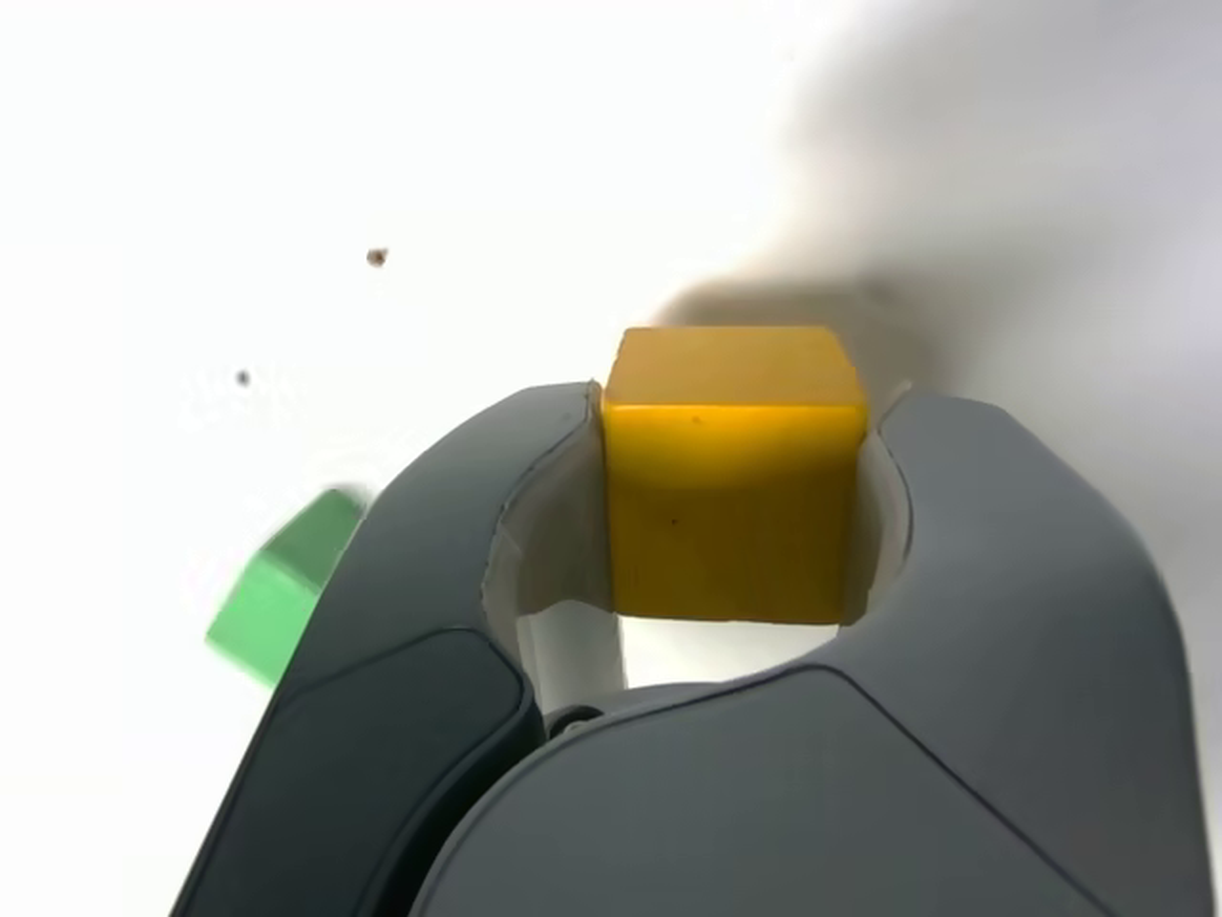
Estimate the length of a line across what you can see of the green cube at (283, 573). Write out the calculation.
Physical span ~ 5.2 cm
Edges: (238, 664), (326, 490)
Apparent span = sqrt((326 - 238)**2 + (664 - 490)**2) = 195 px
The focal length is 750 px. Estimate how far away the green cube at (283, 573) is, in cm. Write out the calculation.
Distance = focal length * physical span / apparent span = 750 * 5.2 / 195 = 20.0 cm
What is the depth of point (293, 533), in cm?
19.8
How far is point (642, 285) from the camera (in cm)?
18.4
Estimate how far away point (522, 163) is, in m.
0.18
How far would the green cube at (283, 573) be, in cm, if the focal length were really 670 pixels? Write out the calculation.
Distance = focal length * physical span / apparent span = 670 * 5.2 / 195 = 17.9 cm
